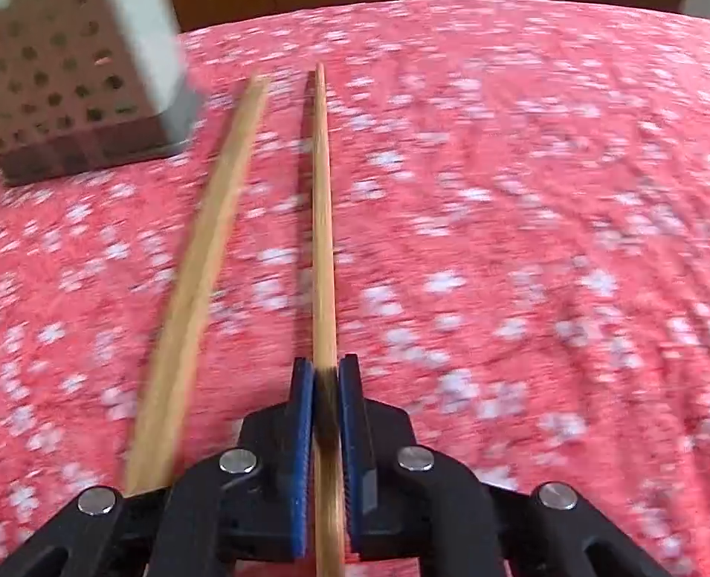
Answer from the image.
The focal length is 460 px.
[request] Please verify whether the lens is less than 10cm from pixel (270, 539). (yes/no)
[reply] Yes
[request] Please verify whether the lens is less than 10cm from the perforated holder at (45, 71). (yes/no)
[reply] No
[request] Please verify whether the lens is less than 30cm from pixel (155, 53). (yes/no)
[reply] Yes
